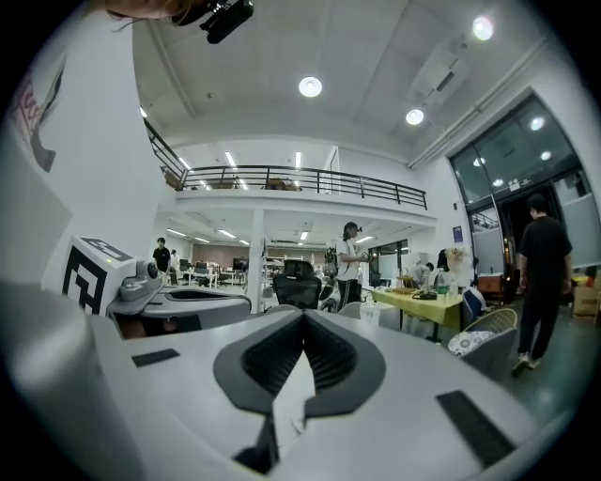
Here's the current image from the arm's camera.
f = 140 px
pixel (248,168) observed depth:
374 centimetres
pixel (263,185) camera distance:
372 centimetres
pixel (395,136) camera distance:
381 centimetres
front-most of pixel (255,235), pixel (429,228):
Pixel (255,235)
camera-to-pixel (340,161) distance:
419 centimetres
